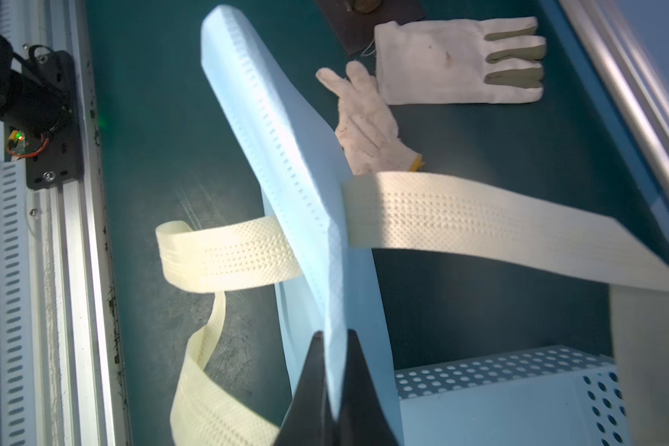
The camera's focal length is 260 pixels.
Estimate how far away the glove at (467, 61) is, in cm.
39.7
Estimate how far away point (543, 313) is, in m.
0.330
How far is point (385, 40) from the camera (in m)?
0.396
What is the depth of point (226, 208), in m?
0.361
